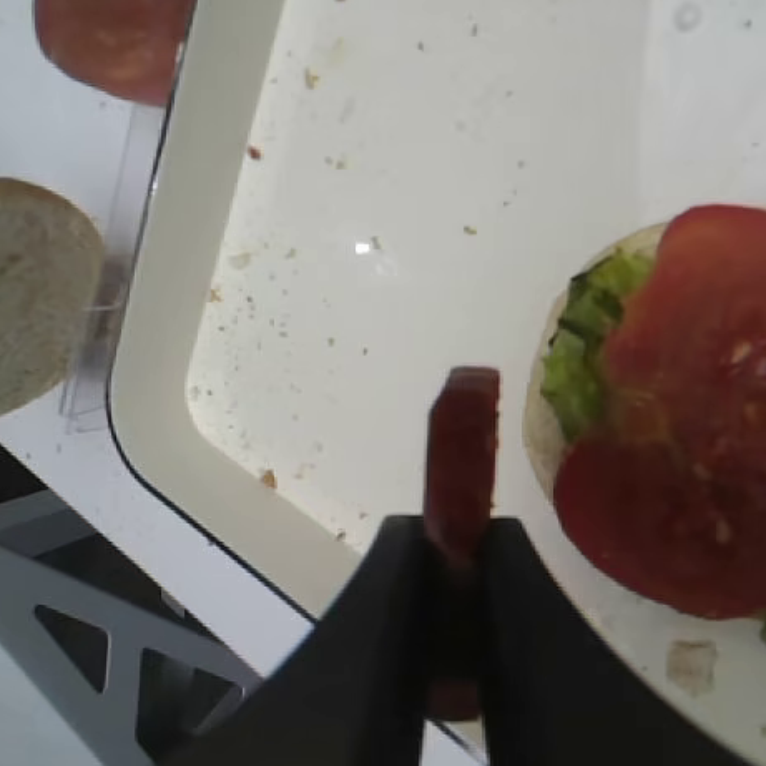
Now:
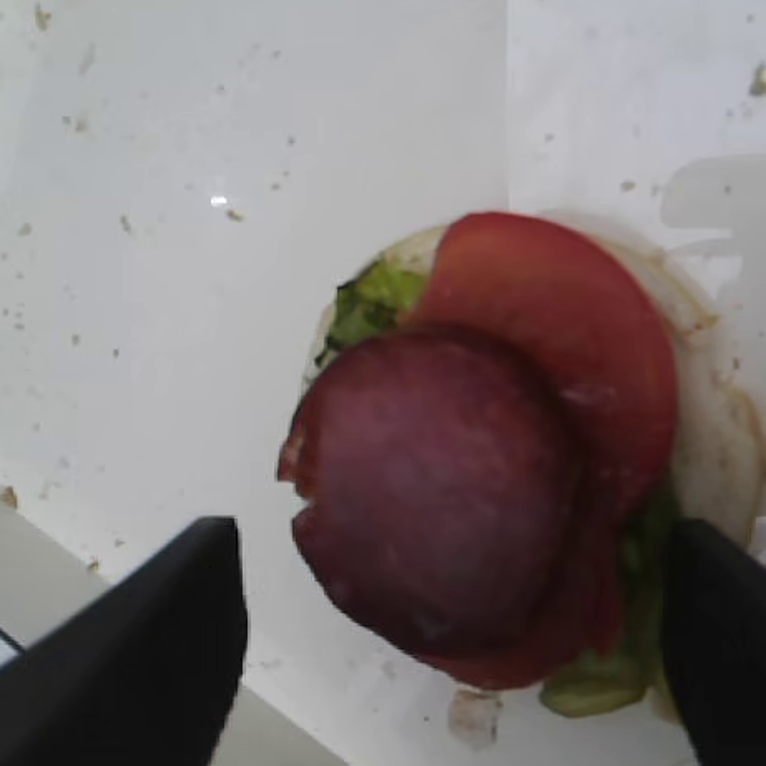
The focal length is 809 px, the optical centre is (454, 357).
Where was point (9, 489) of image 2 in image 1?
[269, 472]
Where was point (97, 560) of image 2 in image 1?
[344, 531]
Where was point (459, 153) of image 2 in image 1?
[671, 163]
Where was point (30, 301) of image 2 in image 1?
[293, 312]
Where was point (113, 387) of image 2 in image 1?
[361, 381]
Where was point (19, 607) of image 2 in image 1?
[287, 566]
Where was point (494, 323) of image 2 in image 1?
[719, 297]
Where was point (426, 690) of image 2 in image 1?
[642, 642]
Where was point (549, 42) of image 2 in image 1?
[753, 63]
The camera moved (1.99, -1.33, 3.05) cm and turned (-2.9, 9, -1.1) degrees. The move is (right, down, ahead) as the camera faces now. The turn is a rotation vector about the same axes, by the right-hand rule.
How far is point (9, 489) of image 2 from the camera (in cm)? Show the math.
Match in image 1: (269, 472)
Lens distortion: small
With the camera's turn undone = (269, 472) rotated by (2.9, -9, 1.1) degrees = (129, 430)
Disparity in x = 129 - 9 = 120 px
Pixels from centre = 129 - 454 = -325 px
Depth = (focal length * move right - pixels from centre * move ahead) / disparity = (809 * 1.99 - (-325) * 3.05) / 120 = (1609.91 - (-991.25)) / 120 = 2601.16 / 120 = 21.7 cm
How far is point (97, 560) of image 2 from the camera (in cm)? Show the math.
Match in image 1: (344, 531)
Lens distortion: small
With the camera's turn undone = (344, 531) rotated by (2.9, -9, 1.1) degrees = (209, 490)
Disparity in x = 209 - 97 = 112 px
Pixels from centre = 209 - 454 = -245 px
Depth = (focal length * move right - pixels from centre * move ahead) / disparity = (809 * 1.99 - (-245) * 3.05) / 112 = (1609.91 - (-747.25)) / 112 = 2357.16 / 112 = 21.0 cm
